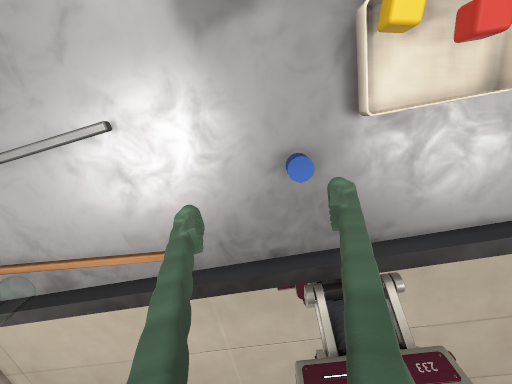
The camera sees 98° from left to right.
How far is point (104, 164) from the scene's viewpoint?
35.5 cm

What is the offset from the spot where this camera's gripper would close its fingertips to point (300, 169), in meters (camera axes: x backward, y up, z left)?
(-0.139, 0.042, -0.057)

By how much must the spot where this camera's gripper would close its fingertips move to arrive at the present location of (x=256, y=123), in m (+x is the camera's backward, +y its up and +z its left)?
(-0.153, 0.111, 0.005)

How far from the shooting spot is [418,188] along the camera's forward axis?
349mm

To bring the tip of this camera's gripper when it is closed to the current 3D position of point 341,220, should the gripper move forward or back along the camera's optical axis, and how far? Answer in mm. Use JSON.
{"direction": "back", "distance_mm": 60}

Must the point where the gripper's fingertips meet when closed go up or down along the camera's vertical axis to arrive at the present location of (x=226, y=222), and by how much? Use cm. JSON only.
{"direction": "down", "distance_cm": 4.2}

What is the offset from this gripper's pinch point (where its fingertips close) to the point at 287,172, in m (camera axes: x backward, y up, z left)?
(-0.149, 0.039, -0.040)

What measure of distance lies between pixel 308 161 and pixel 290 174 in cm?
3.0

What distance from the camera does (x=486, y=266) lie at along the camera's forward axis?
4.488 feet

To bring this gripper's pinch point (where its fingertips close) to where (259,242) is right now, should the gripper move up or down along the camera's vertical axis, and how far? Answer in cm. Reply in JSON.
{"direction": "down", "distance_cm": 7.9}

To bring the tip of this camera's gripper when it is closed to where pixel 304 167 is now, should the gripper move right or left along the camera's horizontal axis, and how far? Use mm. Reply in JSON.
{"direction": "right", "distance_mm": 62}

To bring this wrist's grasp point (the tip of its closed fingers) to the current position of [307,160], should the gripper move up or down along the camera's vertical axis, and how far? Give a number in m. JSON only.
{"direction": "up", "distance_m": 0.054}

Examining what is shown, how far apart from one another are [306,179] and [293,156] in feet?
0.125

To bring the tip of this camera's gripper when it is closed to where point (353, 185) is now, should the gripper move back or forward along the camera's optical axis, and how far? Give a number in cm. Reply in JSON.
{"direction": "back", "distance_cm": 2.5}

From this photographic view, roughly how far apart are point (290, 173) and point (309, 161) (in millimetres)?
31

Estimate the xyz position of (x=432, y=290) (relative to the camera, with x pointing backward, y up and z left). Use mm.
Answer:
(-1442, -639, -1145)

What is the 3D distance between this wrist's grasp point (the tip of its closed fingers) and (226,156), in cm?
19.0

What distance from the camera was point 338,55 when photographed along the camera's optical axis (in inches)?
11.55

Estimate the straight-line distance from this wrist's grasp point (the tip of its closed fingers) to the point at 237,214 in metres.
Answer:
0.208

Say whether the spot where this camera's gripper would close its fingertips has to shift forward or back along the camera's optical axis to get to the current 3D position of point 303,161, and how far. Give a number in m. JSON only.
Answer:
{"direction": "forward", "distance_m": 0.135}
